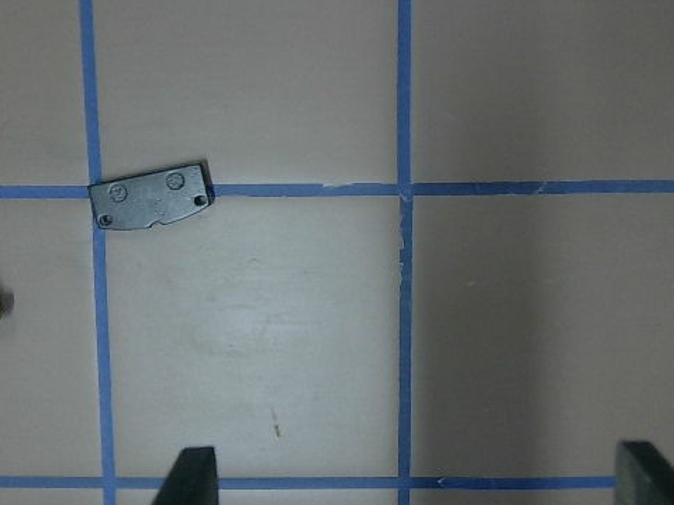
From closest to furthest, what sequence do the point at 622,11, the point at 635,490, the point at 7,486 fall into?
the point at 635,490, the point at 622,11, the point at 7,486

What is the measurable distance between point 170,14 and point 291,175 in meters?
0.15

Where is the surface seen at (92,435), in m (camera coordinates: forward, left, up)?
(0.541, 0.197, -0.147)

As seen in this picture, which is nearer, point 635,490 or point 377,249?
point 635,490

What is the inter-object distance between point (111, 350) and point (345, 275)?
195 mm

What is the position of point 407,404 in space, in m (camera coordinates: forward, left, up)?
(0.524, -0.056, -0.121)

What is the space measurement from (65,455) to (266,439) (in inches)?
6.46

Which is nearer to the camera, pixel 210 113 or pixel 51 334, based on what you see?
pixel 210 113

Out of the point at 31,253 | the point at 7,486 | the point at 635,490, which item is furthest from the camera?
the point at 7,486

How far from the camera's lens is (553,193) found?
49.0 centimetres

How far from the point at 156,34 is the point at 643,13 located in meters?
0.36

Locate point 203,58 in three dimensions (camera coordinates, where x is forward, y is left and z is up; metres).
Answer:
(0.484, 0.100, 0.145)

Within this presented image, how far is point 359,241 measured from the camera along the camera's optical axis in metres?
0.50

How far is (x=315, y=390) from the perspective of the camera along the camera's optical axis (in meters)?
0.53

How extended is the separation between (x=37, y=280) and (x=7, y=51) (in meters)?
0.18

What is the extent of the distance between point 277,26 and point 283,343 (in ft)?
0.80

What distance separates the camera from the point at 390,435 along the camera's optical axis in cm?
52.9

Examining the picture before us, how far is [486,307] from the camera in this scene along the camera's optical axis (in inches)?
19.99

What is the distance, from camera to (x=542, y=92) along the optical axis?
0.48 m

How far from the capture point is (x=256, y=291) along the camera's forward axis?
51.4 centimetres

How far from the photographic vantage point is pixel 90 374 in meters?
0.53

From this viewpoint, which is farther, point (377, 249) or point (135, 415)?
point (135, 415)

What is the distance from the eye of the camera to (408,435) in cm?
52.8
